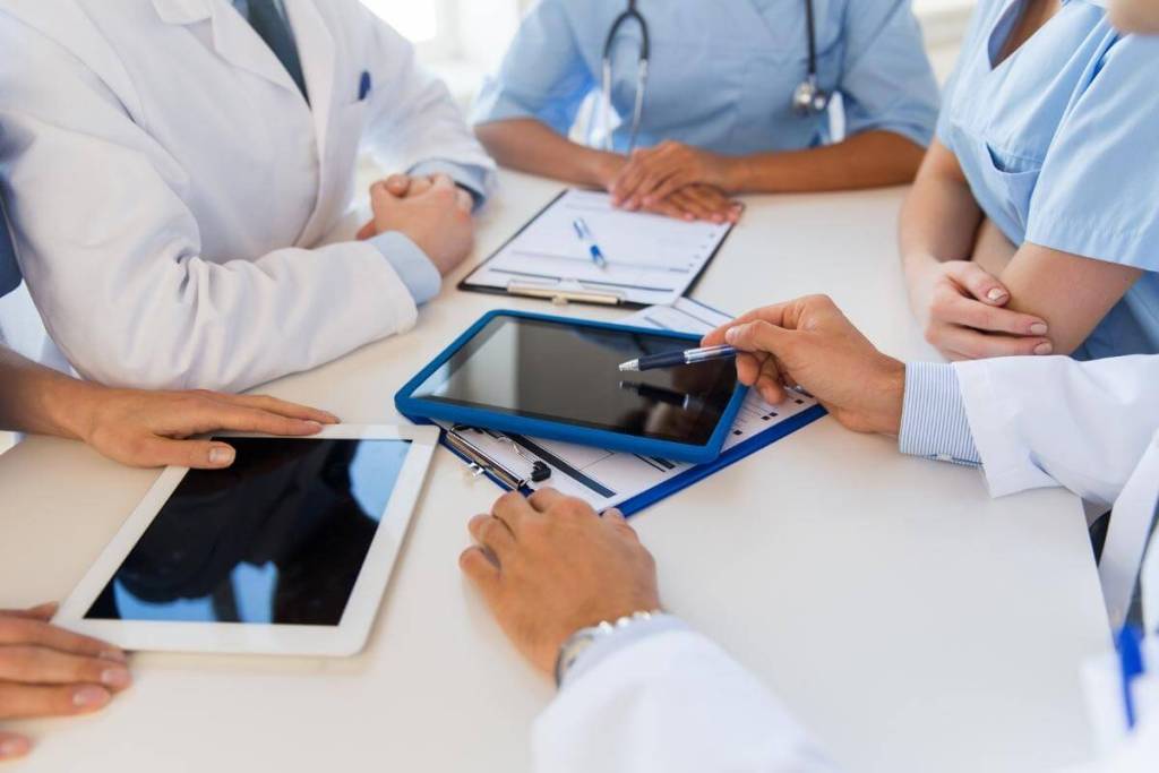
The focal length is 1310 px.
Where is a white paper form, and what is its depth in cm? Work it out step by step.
Location: (628, 469)
Edge pixels: (521, 475), (809, 398)
Span in pixels = sqrt((809 - 521)^2 + (475 - 398)^2) = 298 px
Actual span: about 21.5 cm
Depth = focal length * actual span / span in pixels = 1310 * 21.5 / 298 = 94.5 cm
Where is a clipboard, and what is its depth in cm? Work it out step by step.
Location: (669, 483)
Edge pixels: (471, 470), (822, 406)
Span in pixels = sqrt((822 - 471)^2 + (470 - 406)^2) = 357 px
Actual span: about 25.9 cm
Depth = focal length * actual span / span in pixels = 1310 * 25.9 / 357 = 95.0 cm
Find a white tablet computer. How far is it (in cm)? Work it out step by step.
Location: (259, 547)
Edge pixels: (58, 624), (423, 478)
Span in pixels = sqrt((423 - 58)^2 + (624 - 478)^2) = 393 px
Actual span: about 25.9 cm
Depth = focal length * actual span / span in pixels = 1310 * 25.9 / 393 = 86.3 cm
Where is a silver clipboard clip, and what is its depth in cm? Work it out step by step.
Location: (566, 292)
Edge pixels: (507, 286), (626, 299)
Span in pixels = sqrt((626 - 507)^2 + (299 - 286)^2) = 120 px
Actual span: about 10.7 cm
Depth = focal length * actual span / span in pixels = 1310 * 10.7 / 120 = 116.8 cm
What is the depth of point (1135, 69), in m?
0.925
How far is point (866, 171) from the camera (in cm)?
144.2
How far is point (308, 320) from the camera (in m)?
1.060
